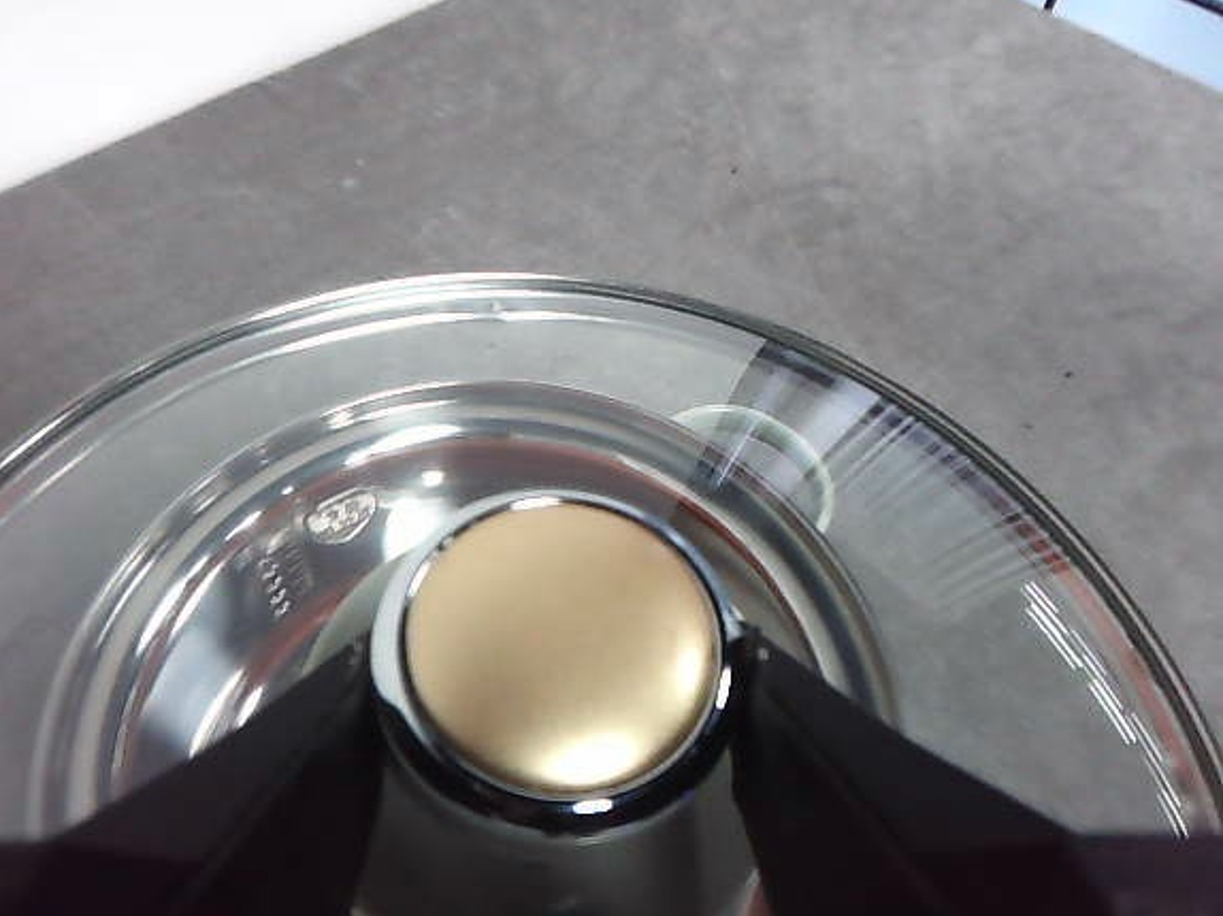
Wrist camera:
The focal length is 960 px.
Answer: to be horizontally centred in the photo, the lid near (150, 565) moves right.
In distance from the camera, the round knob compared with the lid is closer.
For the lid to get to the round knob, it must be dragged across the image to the right.
